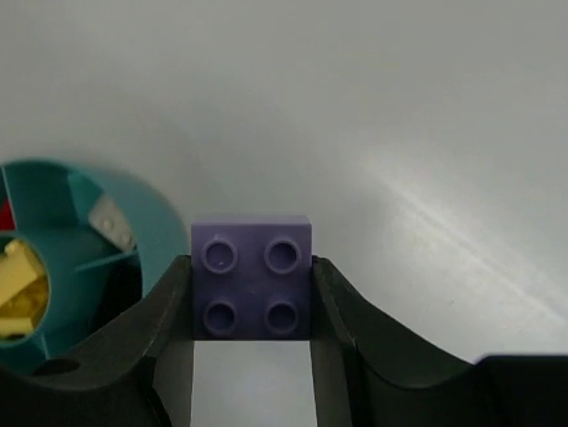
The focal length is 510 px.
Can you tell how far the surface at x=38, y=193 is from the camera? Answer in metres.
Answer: 0.321 m.
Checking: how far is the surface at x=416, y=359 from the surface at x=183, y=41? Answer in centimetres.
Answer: 34.9 cm.
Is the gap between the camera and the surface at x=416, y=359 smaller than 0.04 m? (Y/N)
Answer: N.
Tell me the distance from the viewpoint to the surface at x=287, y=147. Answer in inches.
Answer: 14.4 in.
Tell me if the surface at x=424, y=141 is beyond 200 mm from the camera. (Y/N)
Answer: Y.
